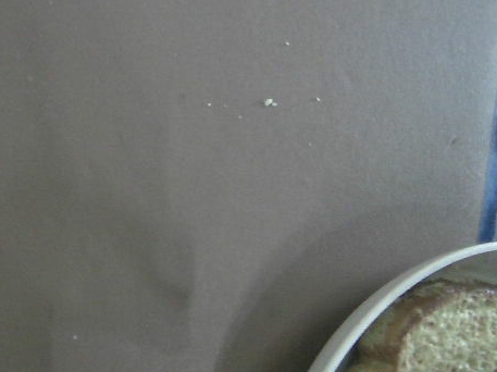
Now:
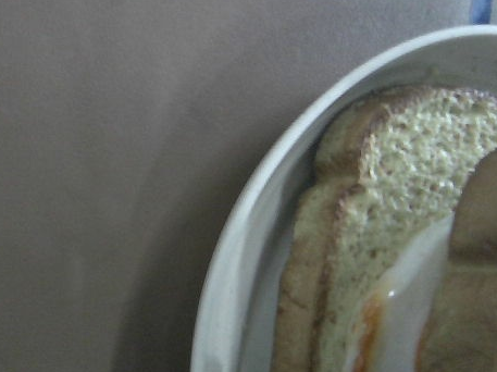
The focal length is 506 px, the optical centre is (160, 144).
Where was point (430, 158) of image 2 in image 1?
[451, 347]
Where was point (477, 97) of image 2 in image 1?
[489, 295]
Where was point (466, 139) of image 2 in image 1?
[479, 329]
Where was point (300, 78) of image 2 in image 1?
[347, 267]
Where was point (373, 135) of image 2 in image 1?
[409, 334]
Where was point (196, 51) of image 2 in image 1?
[269, 251]
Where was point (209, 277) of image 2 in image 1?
out of view
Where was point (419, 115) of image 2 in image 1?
[444, 315]
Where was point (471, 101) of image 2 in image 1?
[484, 299]
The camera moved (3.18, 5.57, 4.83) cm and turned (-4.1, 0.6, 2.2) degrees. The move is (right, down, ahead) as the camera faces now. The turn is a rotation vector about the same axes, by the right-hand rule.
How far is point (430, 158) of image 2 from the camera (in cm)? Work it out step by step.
In image 1: (451, 347)
Lens distortion: small
Without the rotation = (451, 347) rotated by (4.1, -0.6, -2.2) degrees = (444, 294)
Disparity in y = 294 − 158 = 136 px
Pixels from centre = 294 − 144 = 150 px
Depth = (focal length × move down − pixels from centre × move ahead) ÷ disparity = (506 × 5.57 − 150 × 4.83) ÷ 136 = (2818.42 − 724.5) ÷ 136 = 2093.92 ÷ 136 = 15.4 cm
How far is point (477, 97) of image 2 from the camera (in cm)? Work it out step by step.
In image 1: (489, 295)
Lens distortion: small
Without the rotation = (489, 295) rotated by (4.1, -0.6, -2.2) degrees = (481, 243)
Disparity in y = 243 − 97 = 146 px
Pixels from centre = 243 − 144 = 99 px
Depth = (focal length × move down − pixels from centre × move ahead) ÷ disparity = (506 × 5.57 − 99 × 4.83) ÷ 146 = (2818.42 − 478.17) ÷ 146 = 2340.25 ÷ 146 = 16.0 cm
